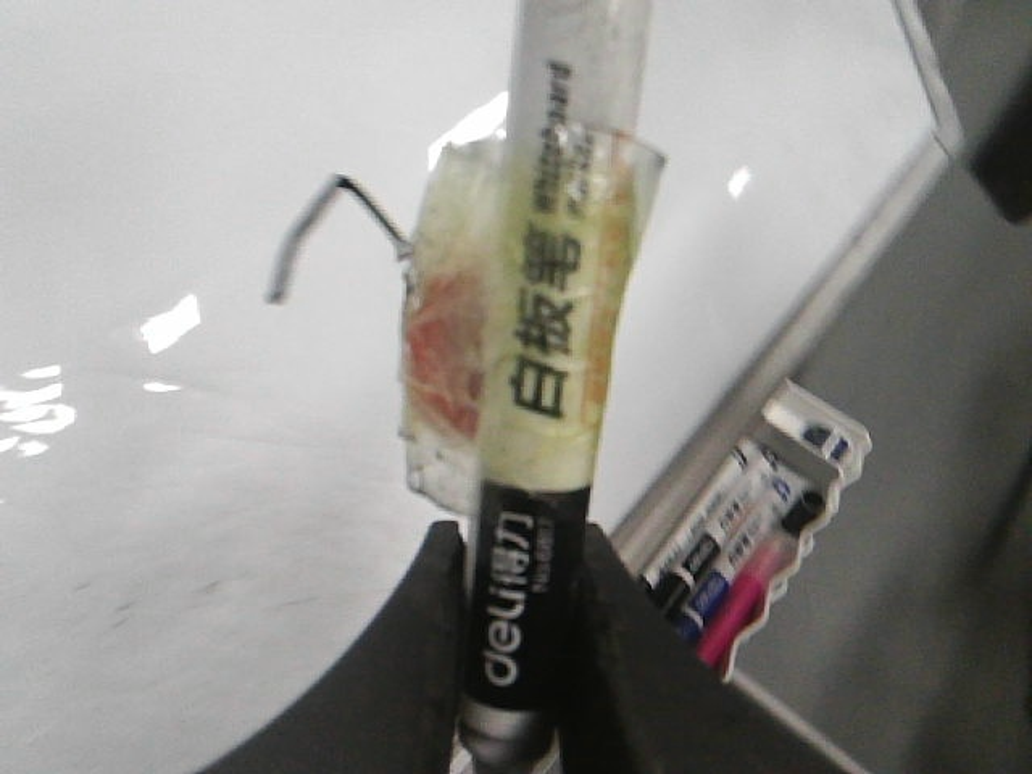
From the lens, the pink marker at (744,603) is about 44 cm away.
